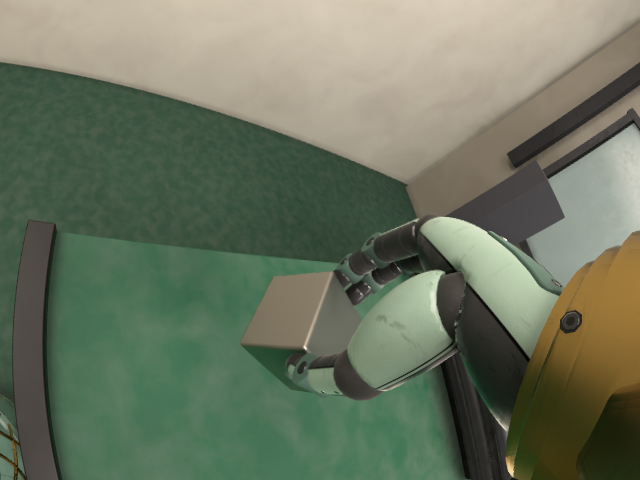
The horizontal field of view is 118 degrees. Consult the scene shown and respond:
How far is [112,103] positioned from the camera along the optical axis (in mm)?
1101

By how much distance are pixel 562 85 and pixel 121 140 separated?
267.8cm

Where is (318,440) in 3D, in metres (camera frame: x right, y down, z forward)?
(-0.002, 0.223, 0.296)

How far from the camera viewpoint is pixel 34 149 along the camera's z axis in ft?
2.578

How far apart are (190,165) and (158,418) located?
48.49 inches

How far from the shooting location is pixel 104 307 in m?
0.225

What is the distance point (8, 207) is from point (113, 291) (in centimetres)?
97.1

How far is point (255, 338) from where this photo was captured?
0.145m

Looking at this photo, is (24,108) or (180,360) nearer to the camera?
(180,360)

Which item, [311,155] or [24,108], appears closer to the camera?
[24,108]

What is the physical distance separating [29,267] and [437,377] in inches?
22.95

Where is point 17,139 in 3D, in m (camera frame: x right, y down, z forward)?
(-1.162, -0.386, 0.740)

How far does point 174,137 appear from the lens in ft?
4.145

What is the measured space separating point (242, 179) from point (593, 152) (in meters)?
1.693

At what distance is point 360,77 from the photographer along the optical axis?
150.9 centimetres

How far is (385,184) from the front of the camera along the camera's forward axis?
7.711 ft

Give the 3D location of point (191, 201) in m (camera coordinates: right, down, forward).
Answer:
(-0.525, -0.157, 1.188)

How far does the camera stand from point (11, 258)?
0.627 meters

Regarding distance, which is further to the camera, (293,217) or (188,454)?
(293,217)

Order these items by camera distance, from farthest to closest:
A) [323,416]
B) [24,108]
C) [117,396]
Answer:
[24,108] > [323,416] > [117,396]

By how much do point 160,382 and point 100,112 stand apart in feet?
4.413

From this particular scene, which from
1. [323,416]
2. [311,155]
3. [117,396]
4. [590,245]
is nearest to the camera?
[117,396]

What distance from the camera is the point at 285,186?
1596mm
